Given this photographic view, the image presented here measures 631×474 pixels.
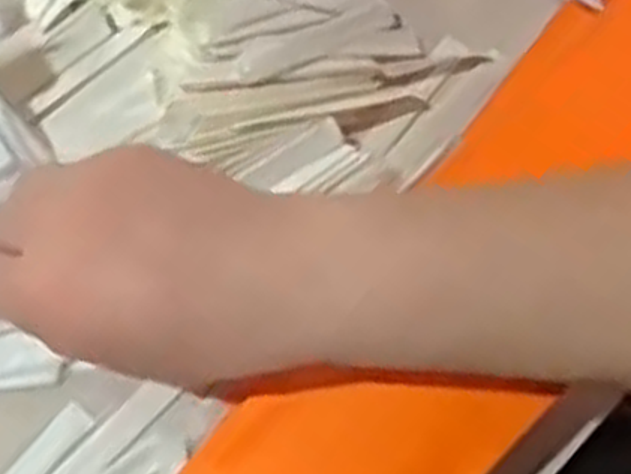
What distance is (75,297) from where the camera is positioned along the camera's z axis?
0.36m

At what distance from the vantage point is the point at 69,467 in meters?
0.44

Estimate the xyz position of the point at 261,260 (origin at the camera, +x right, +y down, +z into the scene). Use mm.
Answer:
(-17, 7, 357)

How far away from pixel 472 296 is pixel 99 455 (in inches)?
6.74

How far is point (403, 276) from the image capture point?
0.35 meters

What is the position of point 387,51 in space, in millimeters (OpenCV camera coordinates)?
(32, -86, 526)

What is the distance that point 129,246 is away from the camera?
35.8cm

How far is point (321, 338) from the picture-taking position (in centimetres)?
36.5

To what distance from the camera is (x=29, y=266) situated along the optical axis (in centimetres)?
37.2

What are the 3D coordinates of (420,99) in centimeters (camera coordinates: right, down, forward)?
(4.7, -6.4, 53.2)

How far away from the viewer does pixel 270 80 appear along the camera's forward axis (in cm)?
48.7

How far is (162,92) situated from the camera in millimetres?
469

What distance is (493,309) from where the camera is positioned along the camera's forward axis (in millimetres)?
356

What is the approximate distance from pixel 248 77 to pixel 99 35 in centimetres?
7.0
